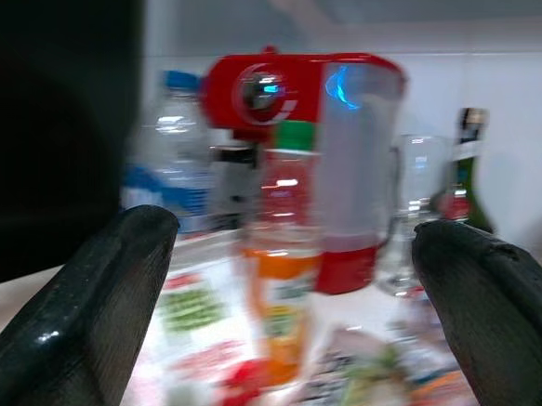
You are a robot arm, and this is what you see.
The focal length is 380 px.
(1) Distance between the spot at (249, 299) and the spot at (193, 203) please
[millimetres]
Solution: 84 millimeters
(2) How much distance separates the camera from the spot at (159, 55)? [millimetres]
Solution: 848 millimeters
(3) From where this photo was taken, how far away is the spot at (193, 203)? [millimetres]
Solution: 279 millimeters
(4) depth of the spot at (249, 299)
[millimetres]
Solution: 241 millimeters
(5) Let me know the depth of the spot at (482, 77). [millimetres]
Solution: 564 millimeters
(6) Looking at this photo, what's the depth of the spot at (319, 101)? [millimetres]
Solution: 438 millimeters
